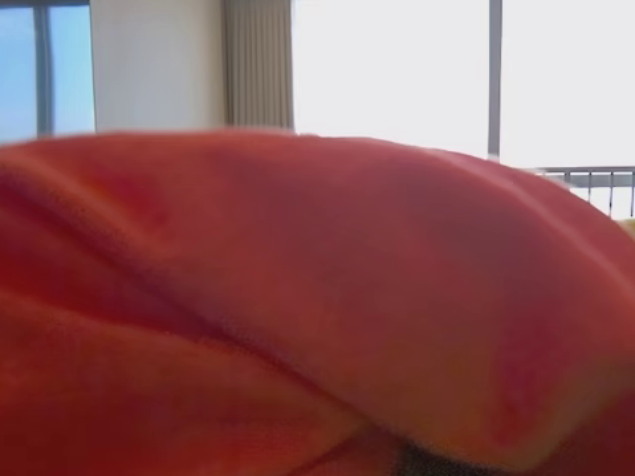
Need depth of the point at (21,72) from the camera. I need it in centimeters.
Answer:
227.8 cm.
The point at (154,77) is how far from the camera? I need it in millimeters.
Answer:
3299 mm.
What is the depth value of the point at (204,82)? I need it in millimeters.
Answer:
3825 mm.
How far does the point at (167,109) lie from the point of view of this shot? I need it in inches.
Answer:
133.6 in.
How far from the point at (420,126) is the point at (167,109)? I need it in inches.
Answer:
60.6 in.
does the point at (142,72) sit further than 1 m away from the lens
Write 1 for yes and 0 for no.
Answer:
1
